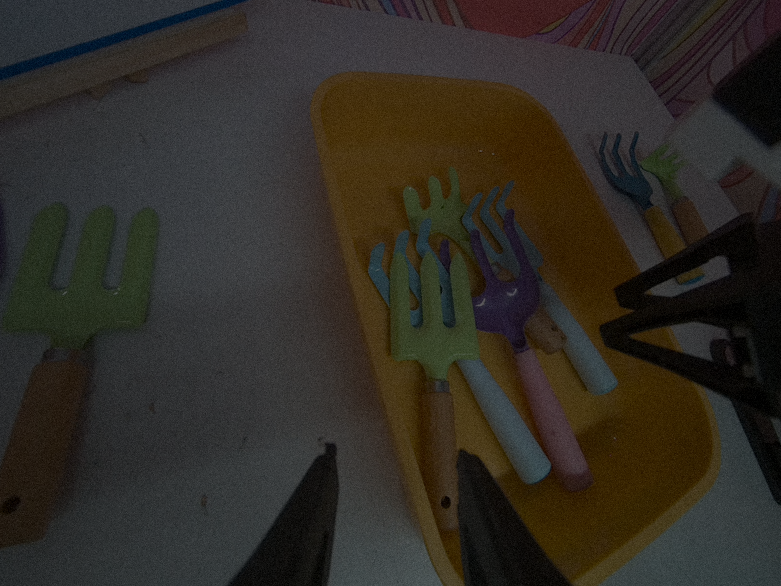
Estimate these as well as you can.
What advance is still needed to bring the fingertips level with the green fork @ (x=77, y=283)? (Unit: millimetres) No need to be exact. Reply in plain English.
Approximately 126 millimeters.

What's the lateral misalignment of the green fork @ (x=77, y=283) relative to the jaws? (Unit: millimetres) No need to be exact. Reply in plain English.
Estimate: 203 millimeters left.

